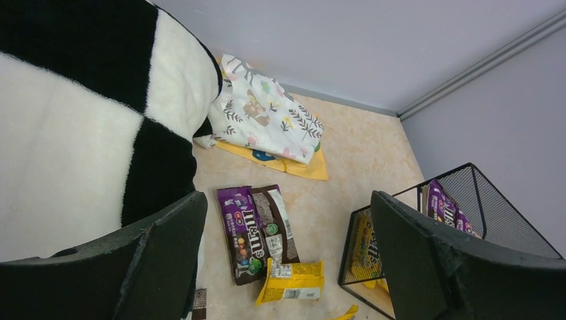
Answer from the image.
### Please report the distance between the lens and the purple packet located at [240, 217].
42.8 centimetres

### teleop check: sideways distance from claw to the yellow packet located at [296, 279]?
1.2 centimetres to the right

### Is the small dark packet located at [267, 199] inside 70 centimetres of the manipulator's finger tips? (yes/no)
yes

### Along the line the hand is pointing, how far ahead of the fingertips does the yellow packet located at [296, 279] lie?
5.8 centimetres

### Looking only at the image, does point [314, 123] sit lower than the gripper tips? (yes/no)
no

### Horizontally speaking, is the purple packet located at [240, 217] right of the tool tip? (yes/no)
no

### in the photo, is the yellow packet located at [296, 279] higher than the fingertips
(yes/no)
no

